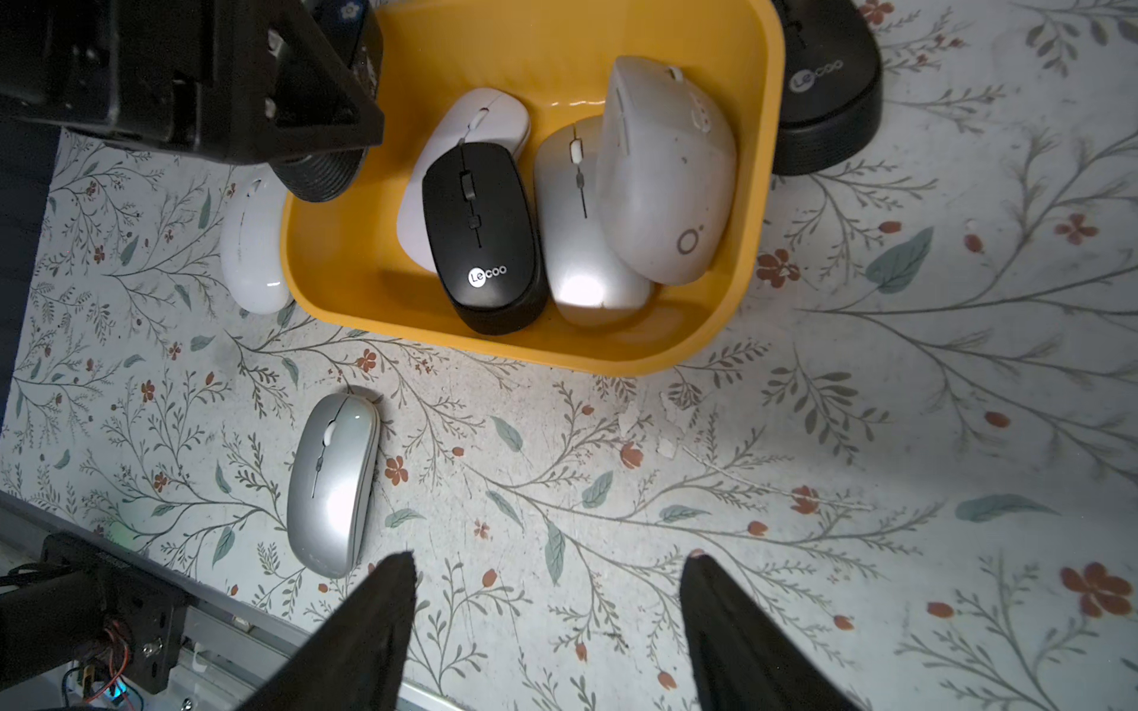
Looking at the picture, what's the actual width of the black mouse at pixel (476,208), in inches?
2.2 inches
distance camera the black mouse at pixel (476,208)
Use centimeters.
21.4 centimeters
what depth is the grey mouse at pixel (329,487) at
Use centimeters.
25.5 centimeters
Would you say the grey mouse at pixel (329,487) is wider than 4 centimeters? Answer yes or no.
yes
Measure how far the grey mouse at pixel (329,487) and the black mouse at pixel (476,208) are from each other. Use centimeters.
18.8 centimeters
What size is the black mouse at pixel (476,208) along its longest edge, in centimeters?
9.9 centimeters
